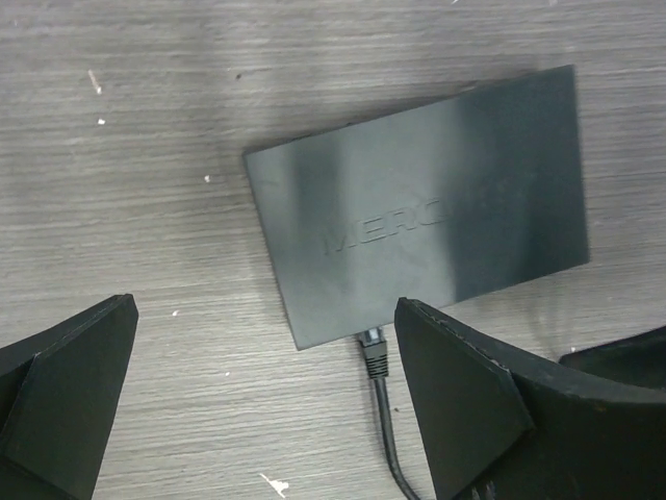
the switch @ (425,208) less than 0.044m from the end effector fingertips
Yes or no? No
What left-right shift would put the TCP in line with the plug @ (373,352)? Round it. Just about 0.06m right.
what's the forward distance to the plug @ (373,352) from the fingertips along the gripper's pointing direction
Round it. That'd be 0.03m.
